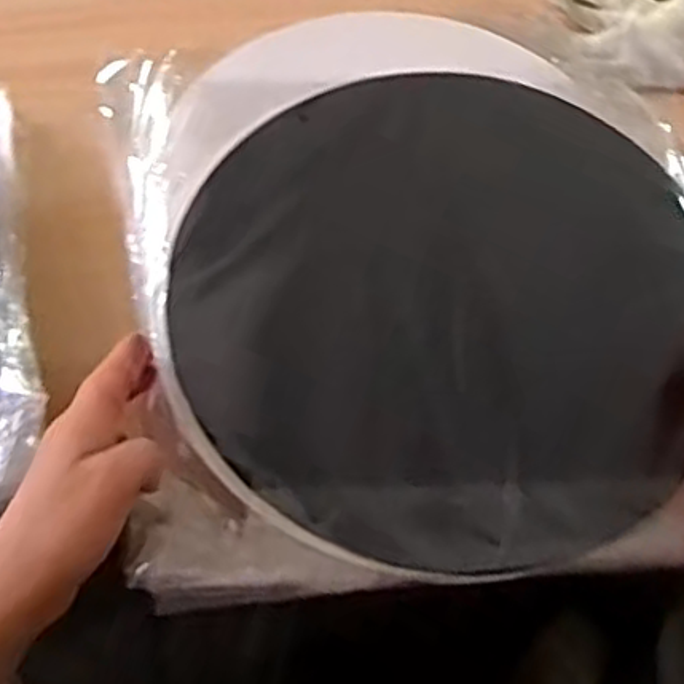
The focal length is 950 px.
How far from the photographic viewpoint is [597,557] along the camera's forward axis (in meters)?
0.468

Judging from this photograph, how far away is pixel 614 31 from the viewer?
66.4 centimetres

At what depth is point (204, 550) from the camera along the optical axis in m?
0.465

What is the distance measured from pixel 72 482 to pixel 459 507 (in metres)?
0.177

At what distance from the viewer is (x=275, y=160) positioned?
56.1 centimetres

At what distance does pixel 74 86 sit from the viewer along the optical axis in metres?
0.650

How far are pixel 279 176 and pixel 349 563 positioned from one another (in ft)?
0.745

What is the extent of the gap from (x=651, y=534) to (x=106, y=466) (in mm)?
258

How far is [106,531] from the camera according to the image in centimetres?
40.9

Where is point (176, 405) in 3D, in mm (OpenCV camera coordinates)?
(-82, 30, 487)

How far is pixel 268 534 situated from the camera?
1.531 feet

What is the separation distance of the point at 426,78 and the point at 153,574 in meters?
0.326

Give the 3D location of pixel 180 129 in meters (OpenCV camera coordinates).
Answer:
(-0.098, -0.130, 0.575)

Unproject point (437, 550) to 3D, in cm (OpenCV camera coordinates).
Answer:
(4.5, 9.4, 45.9)

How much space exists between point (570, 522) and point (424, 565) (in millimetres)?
71

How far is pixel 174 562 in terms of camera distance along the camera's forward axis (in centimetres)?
46.5

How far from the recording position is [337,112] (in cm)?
57.3
